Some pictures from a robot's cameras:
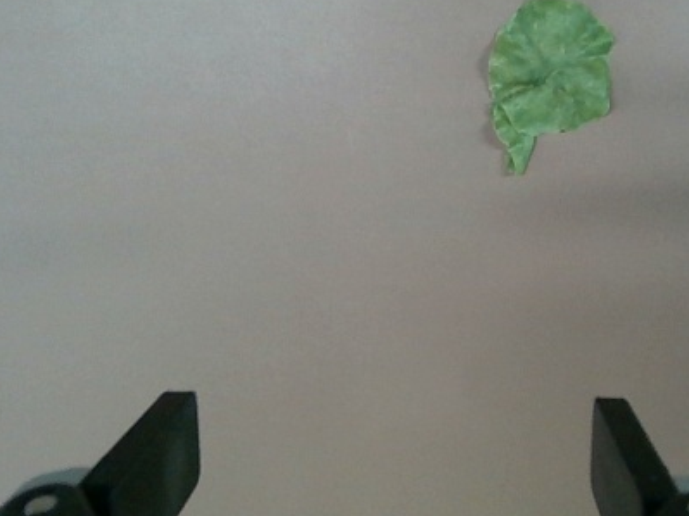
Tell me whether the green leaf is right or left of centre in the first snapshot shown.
right

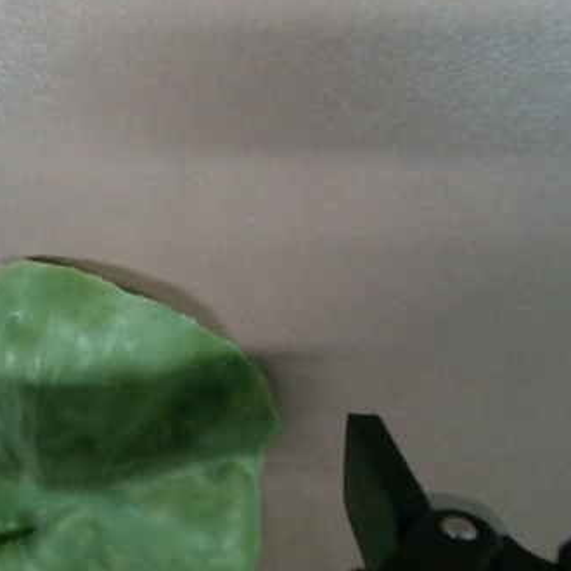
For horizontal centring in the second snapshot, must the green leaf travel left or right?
right

